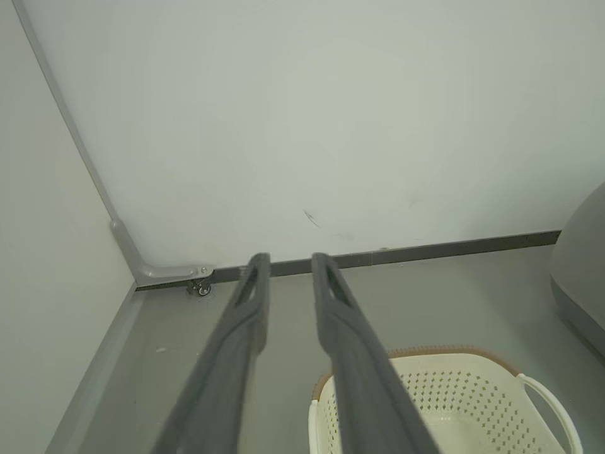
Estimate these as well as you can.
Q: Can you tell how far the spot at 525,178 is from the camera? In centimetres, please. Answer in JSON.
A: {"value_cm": 78.2}
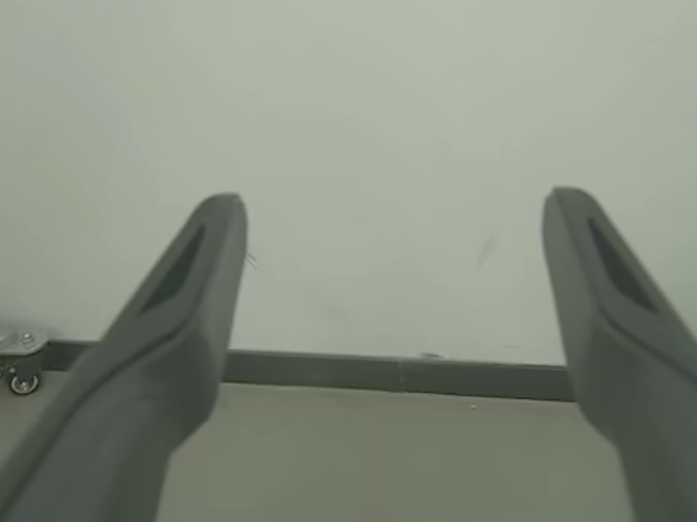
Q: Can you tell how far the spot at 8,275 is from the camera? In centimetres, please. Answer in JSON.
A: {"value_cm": 97.9}
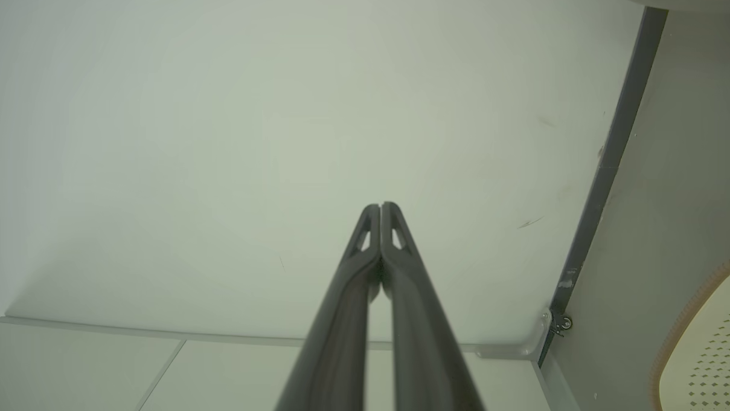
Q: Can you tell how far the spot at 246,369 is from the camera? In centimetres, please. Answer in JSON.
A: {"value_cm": 91.9}
